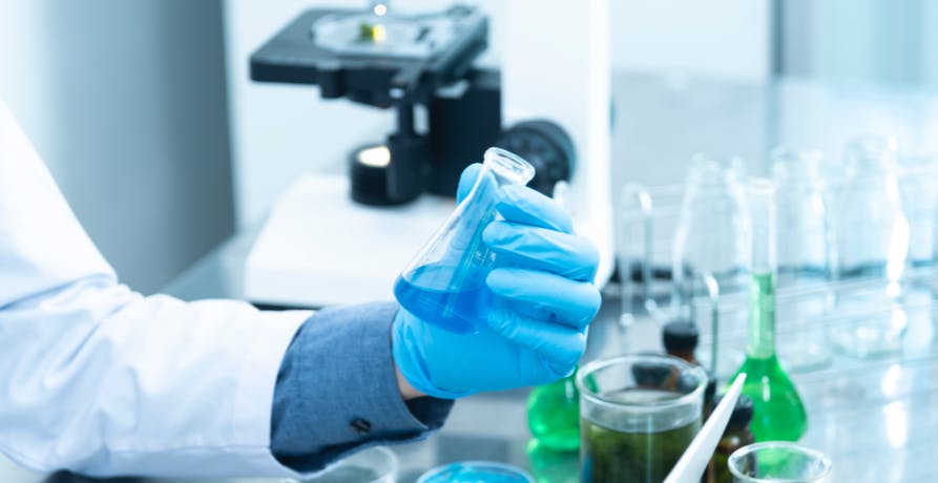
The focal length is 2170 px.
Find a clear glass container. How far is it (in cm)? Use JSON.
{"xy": [761, 333], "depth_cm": 129.0}
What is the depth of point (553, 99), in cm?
152.5
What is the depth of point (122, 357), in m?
1.33
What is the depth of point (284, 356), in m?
1.33
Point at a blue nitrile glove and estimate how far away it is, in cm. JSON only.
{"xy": [518, 308], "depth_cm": 116.5}
